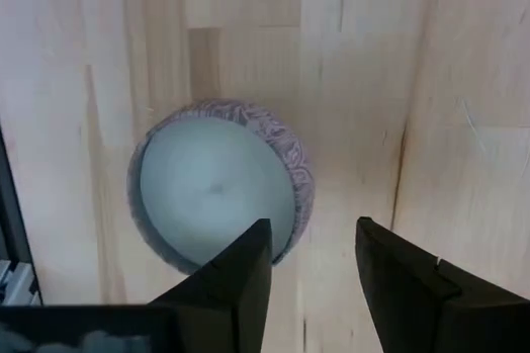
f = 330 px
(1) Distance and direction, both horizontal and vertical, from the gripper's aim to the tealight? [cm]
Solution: 3.9 left, 0.6 up
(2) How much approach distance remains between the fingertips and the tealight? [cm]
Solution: 2.0
